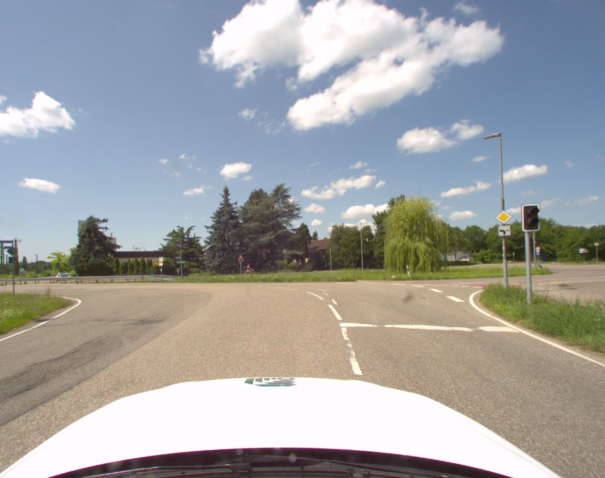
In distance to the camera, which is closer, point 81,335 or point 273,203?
point 81,335

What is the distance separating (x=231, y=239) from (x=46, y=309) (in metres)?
38.6

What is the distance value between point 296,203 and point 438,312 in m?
49.9

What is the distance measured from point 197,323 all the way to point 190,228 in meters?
65.1

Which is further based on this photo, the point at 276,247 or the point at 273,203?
the point at 273,203

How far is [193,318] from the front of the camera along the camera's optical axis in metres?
8.18

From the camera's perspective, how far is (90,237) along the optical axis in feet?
146

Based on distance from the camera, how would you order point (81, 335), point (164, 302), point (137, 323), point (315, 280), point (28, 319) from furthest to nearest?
point (315, 280) → point (164, 302) → point (28, 319) → point (137, 323) → point (81, 335)

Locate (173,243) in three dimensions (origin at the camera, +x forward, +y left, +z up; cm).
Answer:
(6409, 2815, -79)

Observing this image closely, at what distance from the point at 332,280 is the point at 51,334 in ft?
74.8

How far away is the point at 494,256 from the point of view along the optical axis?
276ft

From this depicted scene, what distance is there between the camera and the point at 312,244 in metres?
74.9

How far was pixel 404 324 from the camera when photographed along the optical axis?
741cm

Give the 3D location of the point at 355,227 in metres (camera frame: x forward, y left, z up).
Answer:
(60.85, -9.67, 2.10)

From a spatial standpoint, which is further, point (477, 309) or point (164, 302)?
point (164, 302)

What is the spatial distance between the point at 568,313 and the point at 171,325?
8.68m

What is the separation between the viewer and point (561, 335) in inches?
245

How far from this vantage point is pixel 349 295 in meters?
13.3

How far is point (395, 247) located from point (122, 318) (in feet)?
108

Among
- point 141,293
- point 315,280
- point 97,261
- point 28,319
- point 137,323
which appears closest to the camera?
point 137,323

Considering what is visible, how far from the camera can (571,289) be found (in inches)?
574

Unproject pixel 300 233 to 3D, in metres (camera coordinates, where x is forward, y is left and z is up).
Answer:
(68.28, 0.78, 1.10)

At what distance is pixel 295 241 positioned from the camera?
190 ft
